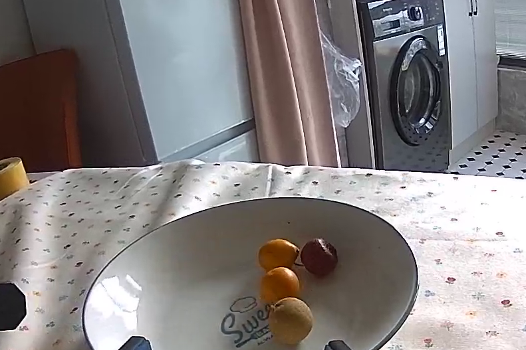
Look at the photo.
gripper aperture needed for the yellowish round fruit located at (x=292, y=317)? 26 millimeters
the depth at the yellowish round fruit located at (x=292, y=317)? 284 millimeters
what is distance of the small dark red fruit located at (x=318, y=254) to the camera 330 millimeters
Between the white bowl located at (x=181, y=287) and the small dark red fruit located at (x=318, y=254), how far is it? 101 millimeters
